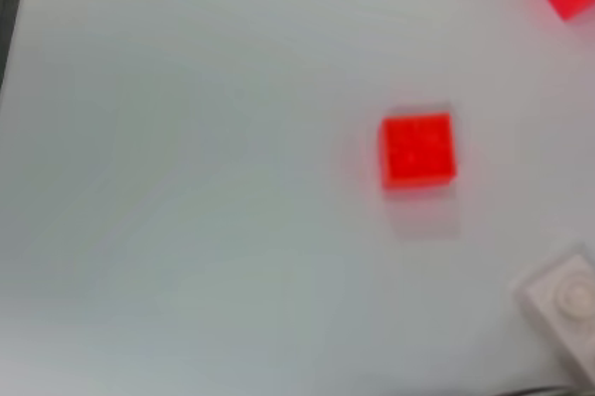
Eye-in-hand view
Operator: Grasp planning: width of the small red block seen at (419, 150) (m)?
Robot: 0.018
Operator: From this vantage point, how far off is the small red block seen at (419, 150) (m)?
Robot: 0.209
